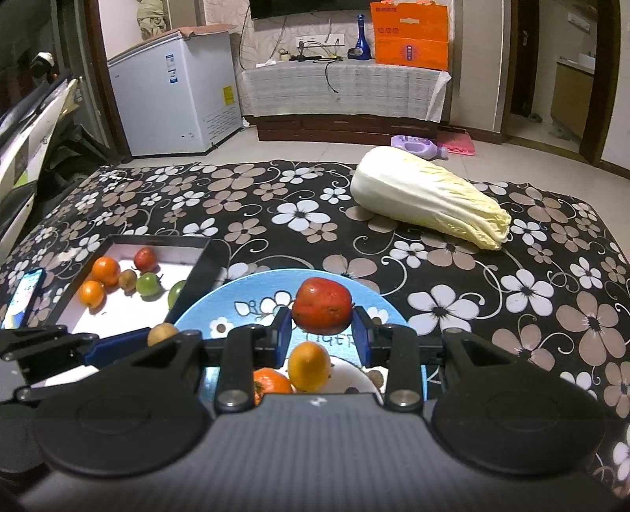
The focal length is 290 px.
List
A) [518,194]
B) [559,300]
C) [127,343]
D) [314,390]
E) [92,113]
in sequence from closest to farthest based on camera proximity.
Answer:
[127,343]
[314,390]
[559,300]
[518,194]
[92,113]

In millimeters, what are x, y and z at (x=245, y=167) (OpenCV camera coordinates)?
(-139, -143, 530)

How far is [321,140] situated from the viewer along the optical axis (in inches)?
69.55

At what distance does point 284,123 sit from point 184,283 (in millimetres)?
1716

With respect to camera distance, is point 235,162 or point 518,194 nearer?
point 518,194

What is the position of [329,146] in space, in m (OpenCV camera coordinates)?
(0.060, -0.581, 1.712)

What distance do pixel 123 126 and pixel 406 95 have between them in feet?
6.765

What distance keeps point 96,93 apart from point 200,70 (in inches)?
38.89

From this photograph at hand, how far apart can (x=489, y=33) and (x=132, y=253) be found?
2.128 m

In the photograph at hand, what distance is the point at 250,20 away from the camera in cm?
165.4

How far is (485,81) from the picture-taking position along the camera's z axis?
1.504 meters

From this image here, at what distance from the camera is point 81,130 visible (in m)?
0.954

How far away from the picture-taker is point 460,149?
5.101 feet

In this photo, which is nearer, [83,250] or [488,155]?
[83,250]

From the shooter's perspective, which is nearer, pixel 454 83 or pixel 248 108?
pixel 454 83

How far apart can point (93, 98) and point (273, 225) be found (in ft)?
7.835

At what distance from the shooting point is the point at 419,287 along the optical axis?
0.926ft

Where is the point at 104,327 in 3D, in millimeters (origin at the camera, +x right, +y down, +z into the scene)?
(-244, 96, 256)

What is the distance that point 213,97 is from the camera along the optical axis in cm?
173.6

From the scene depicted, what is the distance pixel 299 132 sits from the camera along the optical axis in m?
1.775

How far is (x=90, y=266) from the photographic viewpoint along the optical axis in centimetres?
28.9

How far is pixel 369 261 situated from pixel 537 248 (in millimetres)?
230

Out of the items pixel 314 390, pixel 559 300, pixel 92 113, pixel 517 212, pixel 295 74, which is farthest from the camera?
pixel 92 113
